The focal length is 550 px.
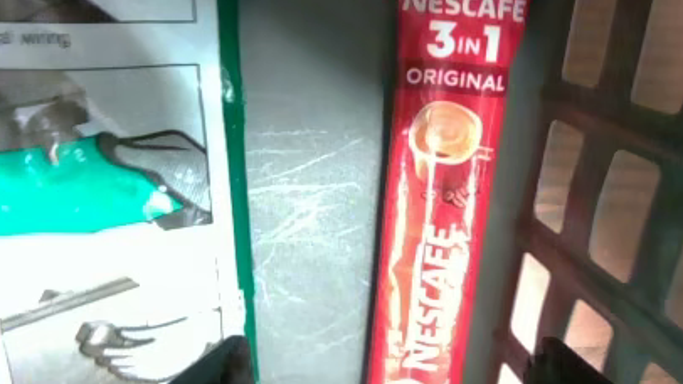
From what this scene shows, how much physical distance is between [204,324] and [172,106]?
2.33 inches

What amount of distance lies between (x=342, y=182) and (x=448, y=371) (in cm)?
7.0

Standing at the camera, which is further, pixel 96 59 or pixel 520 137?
pixel 520 137

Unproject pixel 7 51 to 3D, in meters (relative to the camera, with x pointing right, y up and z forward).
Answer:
(-0.069, 0.029, 0.117)

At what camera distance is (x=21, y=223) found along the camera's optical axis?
0.430 feet

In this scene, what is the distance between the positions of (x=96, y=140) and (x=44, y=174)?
14 millimetres

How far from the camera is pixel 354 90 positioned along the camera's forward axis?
0.139 m

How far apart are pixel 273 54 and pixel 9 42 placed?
0.178ft

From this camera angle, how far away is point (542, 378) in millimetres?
85

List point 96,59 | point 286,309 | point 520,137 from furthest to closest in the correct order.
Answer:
point 286,309, point 520,137, point 96,59

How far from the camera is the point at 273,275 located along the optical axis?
158 mm

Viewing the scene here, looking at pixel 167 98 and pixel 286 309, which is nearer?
pixel 167 98

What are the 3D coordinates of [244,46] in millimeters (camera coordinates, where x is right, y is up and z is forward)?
(-23, 35, 131)

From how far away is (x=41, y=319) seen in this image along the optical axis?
0.463 ft

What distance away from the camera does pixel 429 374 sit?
16.9 cm

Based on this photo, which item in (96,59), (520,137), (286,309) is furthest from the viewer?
(286,309)

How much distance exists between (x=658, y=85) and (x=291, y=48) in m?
0.082

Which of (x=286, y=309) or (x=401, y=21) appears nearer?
(x=401, y=21)

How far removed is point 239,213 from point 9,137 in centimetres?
5.3

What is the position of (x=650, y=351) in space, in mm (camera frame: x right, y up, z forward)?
(63, -32, 107)

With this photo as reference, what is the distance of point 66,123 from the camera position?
12.4cm

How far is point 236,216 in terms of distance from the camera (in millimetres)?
142

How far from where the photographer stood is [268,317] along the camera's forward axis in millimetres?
163
